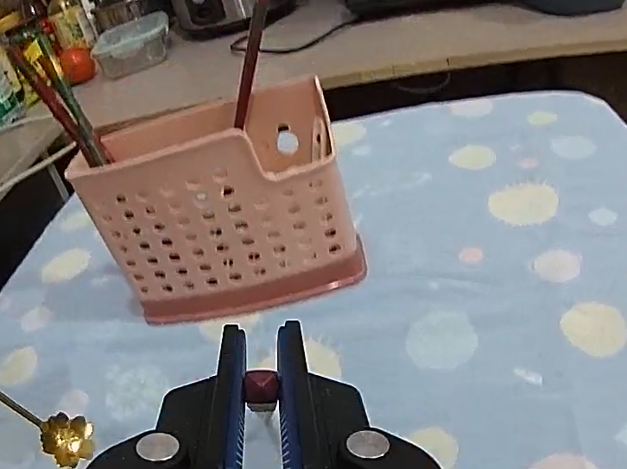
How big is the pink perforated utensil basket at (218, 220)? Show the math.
Physical size ≈ 17.9 cm
Opposite edges: (106, 243), (340, 176)
Size in pixels = √((340 − 106)² + (243 − 176)²) = 243 px
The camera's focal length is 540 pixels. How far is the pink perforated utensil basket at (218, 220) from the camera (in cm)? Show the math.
Depth = focal length × physical size / size in pixels = 540 × 17.9 / 243 = 39.8 cm
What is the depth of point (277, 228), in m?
0.374
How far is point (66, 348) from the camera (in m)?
0.432
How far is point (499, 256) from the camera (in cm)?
37.2
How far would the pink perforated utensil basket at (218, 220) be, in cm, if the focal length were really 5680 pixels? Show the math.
Depth = focal length × physical size / size in pixels = 5680 × 17.9 / 243 = 418.4 cm
